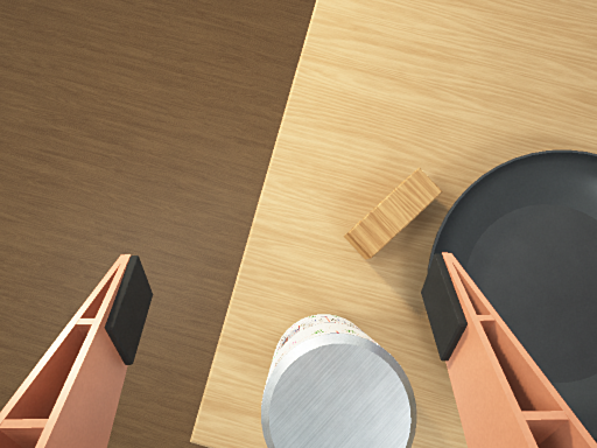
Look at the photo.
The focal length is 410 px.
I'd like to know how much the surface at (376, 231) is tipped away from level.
about 0 degrees
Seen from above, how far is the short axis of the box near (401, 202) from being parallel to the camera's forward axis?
about 42 degrees
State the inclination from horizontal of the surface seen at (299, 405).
about 0 degrees
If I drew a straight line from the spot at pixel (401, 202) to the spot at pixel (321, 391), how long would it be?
about 5.7 inches
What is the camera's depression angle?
about 83 degrees
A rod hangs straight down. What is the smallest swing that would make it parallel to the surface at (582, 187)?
about 65 degrees
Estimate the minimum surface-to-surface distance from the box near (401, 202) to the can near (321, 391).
about 1.8 inches
